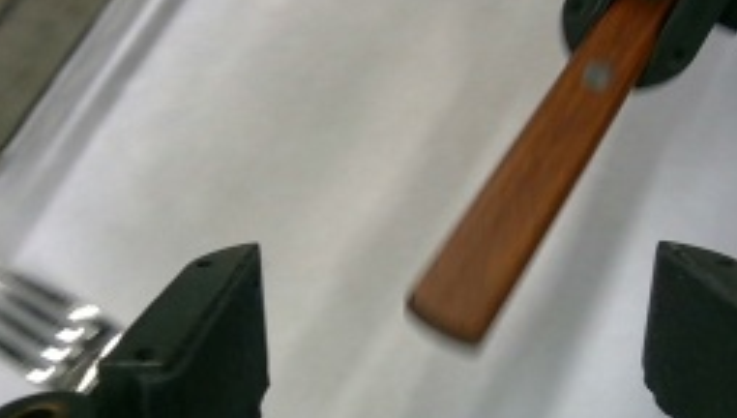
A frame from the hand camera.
Pixel (x=462, y=184) closer than 0.4 meters to the lens? Write 1 for yes and 0 for no.

1

Give me the range from the camera to pixel (x=169, y=94). I need it in metres.

0.213

Which sits in front relative to the camera, pixel (x=227, y=68) or pixel (x=494, y=346)?

pixel (x=494, y=346)

